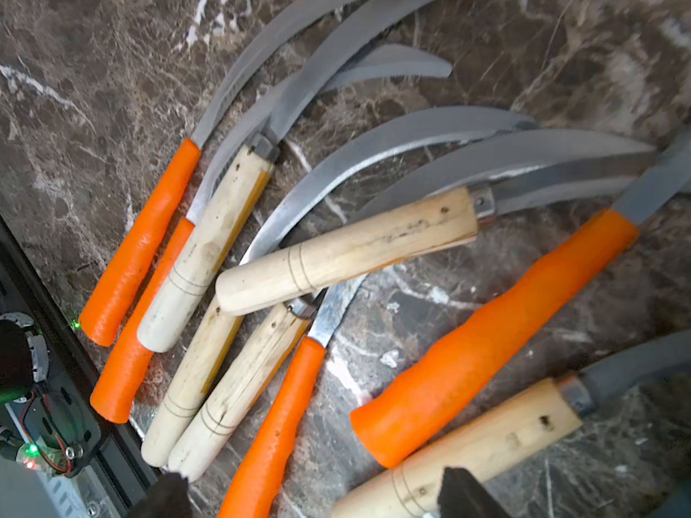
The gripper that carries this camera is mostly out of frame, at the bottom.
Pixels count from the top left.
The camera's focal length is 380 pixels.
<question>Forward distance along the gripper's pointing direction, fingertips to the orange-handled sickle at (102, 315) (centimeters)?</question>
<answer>15.4 centimeters ahead.</answer>
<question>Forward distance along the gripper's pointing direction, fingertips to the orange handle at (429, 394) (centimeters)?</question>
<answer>7.1 centimeters ahead.</answer>
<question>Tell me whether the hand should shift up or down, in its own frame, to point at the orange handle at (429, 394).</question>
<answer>In the end effector's frame, the vertical direction toward the orange handle at (429, 394) is down.</answer>
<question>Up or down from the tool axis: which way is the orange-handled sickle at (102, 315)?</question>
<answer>In the end effector's frame, the vertical direction toward the orange-handled sickle at (102, 315) is down.</answer>
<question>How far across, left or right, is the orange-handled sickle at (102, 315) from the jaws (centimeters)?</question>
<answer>14.7 centimeters to the left to line up with the orange-handled sickle at (102, 315).</answer>
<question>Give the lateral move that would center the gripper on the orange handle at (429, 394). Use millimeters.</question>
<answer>It's 52 millimeters to the right.</answer>
